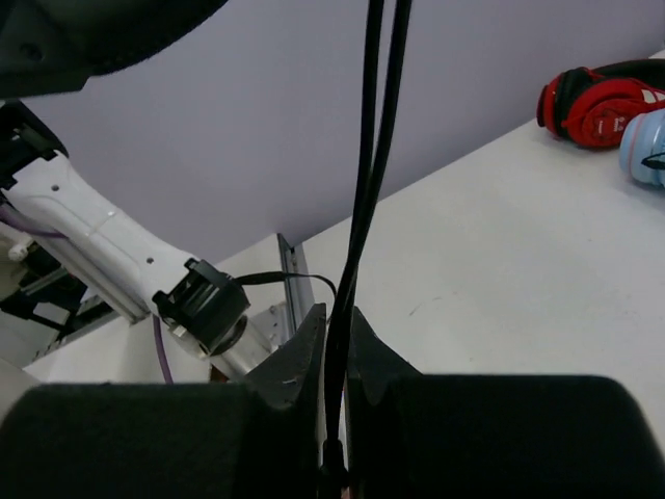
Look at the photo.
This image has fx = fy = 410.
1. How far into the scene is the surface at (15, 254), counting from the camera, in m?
1.257 m
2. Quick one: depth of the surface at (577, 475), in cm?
3.0 cm
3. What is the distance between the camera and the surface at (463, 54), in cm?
62.9 cm
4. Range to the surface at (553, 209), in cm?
49.5 cm
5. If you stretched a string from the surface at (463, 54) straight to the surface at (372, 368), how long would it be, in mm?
660 mm
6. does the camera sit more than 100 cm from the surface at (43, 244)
No
